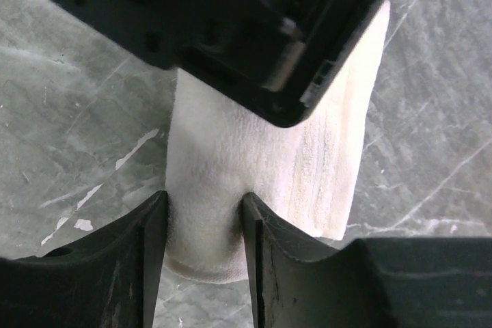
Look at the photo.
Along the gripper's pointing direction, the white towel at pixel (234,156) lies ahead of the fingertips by 8 millimetres.
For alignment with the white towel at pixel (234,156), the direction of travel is right.
